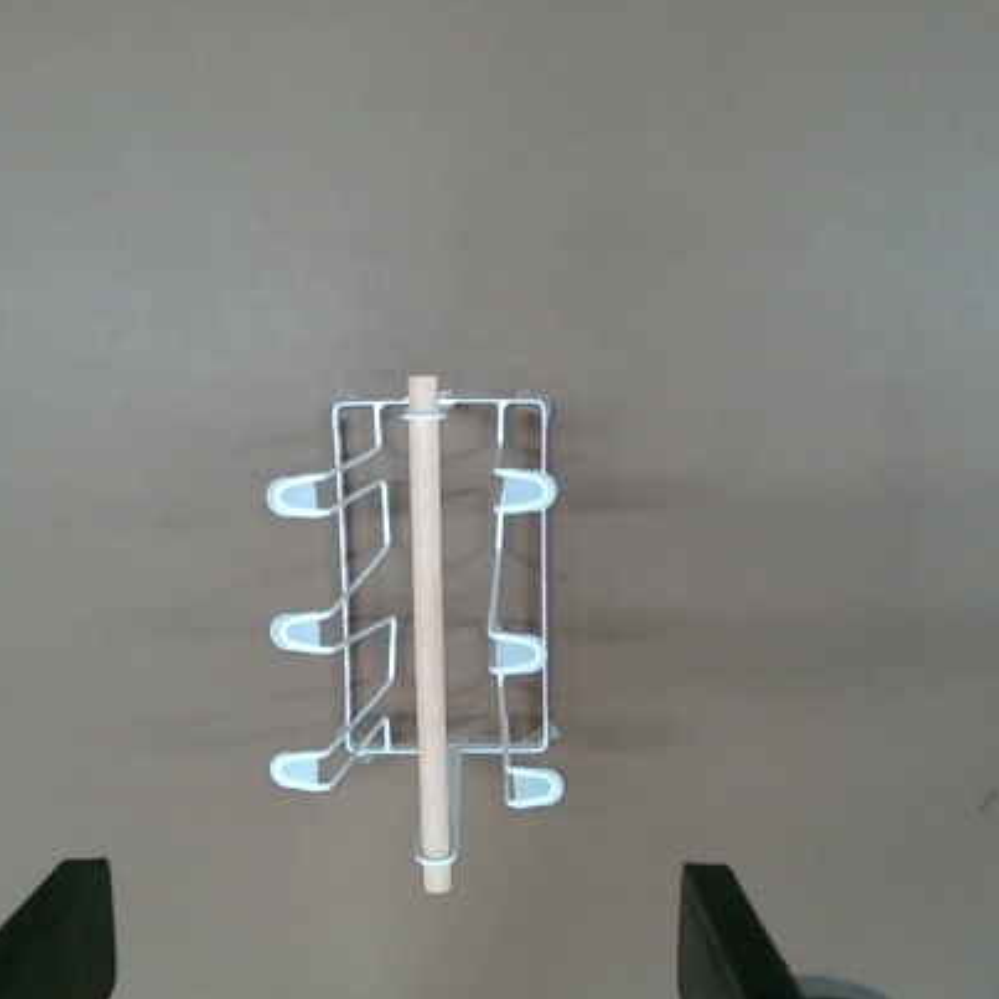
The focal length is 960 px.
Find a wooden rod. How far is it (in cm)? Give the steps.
Position in the image: (425, 385)
Opposite edges: (423, 378), (435, 891)
Apparent size = √((435 - 423)² + (891 - 378)²) = 513 px
True size ≈ 24.7 cm
Depth = focal length · true size / apparent size = 960 · 24.7 / 513 = 46.2 cm
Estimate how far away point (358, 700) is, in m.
0.641
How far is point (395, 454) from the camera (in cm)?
61.1
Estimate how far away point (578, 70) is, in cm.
57.0
